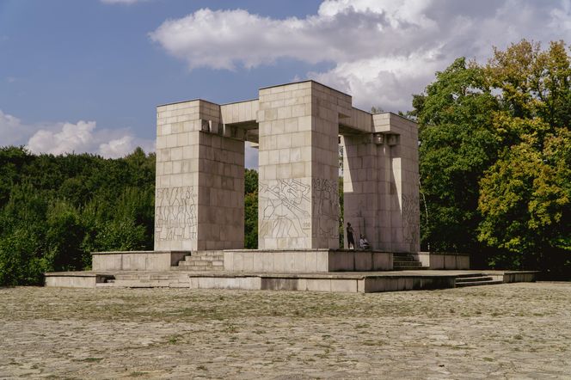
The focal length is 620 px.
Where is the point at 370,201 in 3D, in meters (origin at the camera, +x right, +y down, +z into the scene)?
(4.40, 0.60, 32.16)

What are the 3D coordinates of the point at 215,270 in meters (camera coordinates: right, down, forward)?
(-2.82, 3.24, 24.92)

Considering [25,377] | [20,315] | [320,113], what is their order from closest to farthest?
[25,377] < [20,315] < [320,113]

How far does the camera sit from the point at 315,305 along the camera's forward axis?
13586 millimetres

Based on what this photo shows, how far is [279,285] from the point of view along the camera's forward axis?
1836 cm

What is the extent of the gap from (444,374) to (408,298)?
31.8ft

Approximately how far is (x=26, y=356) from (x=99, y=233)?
25.5 m

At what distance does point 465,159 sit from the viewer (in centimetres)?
3500

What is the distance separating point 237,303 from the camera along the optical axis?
1422cm

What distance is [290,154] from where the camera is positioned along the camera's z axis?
25.9 metres

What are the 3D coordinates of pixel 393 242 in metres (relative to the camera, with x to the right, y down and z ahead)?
(5.64, 2.77, 32.38)

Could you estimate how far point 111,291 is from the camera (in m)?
19.3

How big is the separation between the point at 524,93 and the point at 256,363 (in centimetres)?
3155

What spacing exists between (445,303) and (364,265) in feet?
32.1

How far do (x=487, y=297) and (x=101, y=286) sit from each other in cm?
1315

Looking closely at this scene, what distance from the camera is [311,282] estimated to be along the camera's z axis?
1809 centimetres

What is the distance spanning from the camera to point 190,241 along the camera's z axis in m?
28.5

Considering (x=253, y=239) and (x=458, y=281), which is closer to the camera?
(x=458, y=281)

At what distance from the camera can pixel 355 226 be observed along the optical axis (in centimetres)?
3253

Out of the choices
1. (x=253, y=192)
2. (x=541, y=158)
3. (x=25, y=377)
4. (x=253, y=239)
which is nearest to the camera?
(x=25, y=377)

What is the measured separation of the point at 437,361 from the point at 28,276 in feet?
67.2

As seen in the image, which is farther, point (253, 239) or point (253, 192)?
point (253, 192)

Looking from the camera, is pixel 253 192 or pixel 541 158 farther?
pixel 253 192
